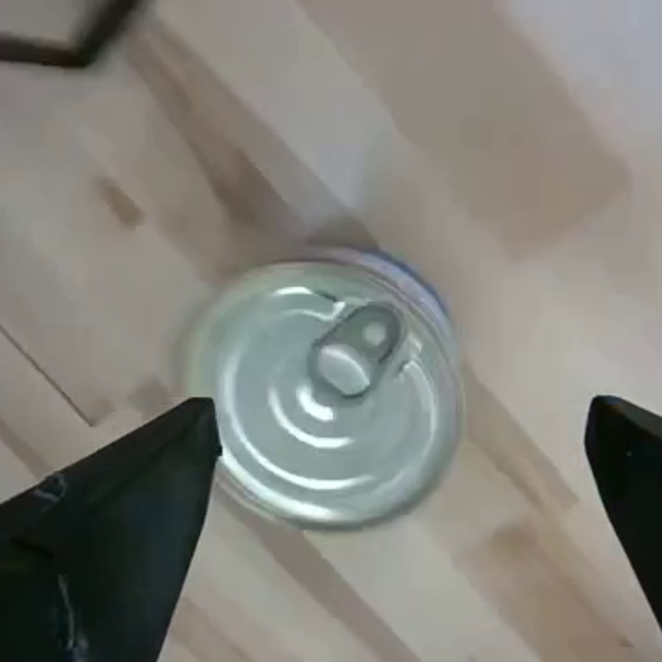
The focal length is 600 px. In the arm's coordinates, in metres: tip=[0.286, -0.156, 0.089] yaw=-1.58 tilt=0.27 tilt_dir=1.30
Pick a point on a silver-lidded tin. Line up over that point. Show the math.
Silver-lidded tin: at (326, 390)
Where the gripper would land: (466, 302)
Error right in the image ≈ -0.046 m
Error up in the image ≈ -0.033 m
Image right, in the arm's axes = (cos(yaw), sin(yaw)) = (cos(-1.58), sin(-1.58)) = (-0.009, -1.000)
Image up, in the arm's axes = (-sin(yaw), cos(yaw)) = (1.000, -0.009)
Move = error right × image right + error up × image up = -0.046 × (-0.009, -1.000) + (-0.033) × (1.000, -0.009) = (-0.033, 0.046) m
New position = tip + move = (0.286, -0.156) + (-0.033, 0.046) = (0.253, -0.110) m
Distance to move = √((-0.033)² + 0.046²) = 0.057 m
Already lined up (within 0.02 m)? 0.057 ≥ 0.02, so no
